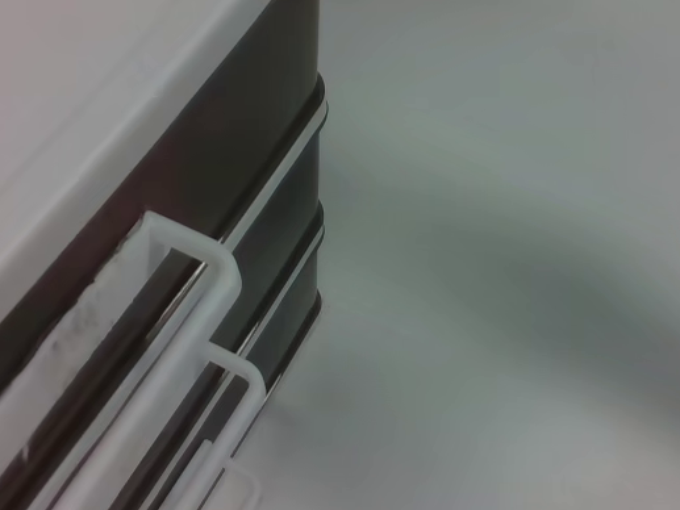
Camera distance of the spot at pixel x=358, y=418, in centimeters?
43.2 cm
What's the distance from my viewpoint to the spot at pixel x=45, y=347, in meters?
0.202 m
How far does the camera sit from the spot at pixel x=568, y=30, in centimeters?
57.2 cm
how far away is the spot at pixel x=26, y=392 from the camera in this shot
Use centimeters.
20.1 cm
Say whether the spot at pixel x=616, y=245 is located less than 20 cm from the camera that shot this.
no
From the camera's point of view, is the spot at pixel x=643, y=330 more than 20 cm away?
yes
